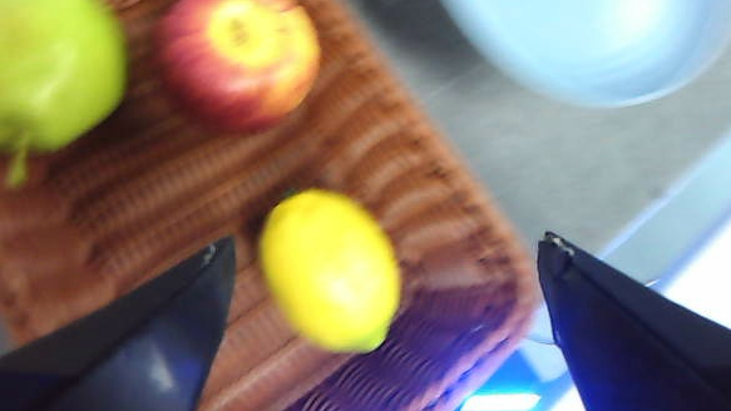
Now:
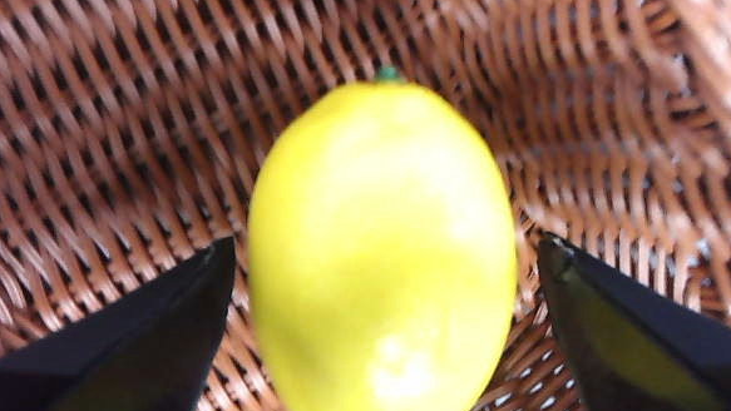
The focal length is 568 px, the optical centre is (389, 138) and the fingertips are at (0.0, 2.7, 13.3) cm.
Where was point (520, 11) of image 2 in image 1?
[363, 154]
